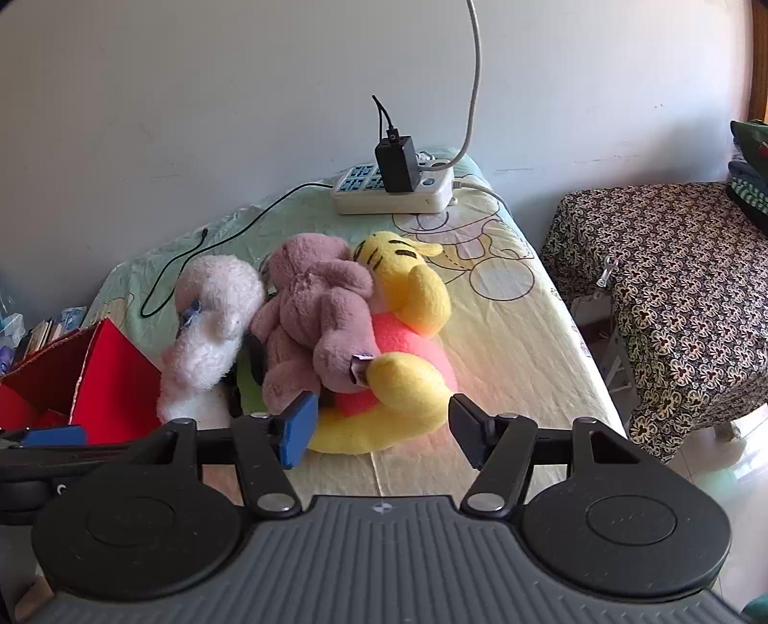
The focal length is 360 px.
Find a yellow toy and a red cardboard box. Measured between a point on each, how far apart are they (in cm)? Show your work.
Yellow toy: at (412, 380), depth ≈ 19.7 cm
Red cardboard box: at (91, 380), depth ≈ 21.7 cm
Gap across the image ≈ 25.5 cm
Depth gap = 21.7 − 19.7 = 2.0 cm
Distance = √(gap across the image² + depth gap²) = √(25.5² + 2.0²) = 25.6 cm
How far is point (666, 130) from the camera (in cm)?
56.5
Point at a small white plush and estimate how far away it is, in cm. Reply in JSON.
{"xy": [220, 293], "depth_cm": 23.3}
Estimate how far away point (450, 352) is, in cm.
31.7
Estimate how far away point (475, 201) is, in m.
0.460
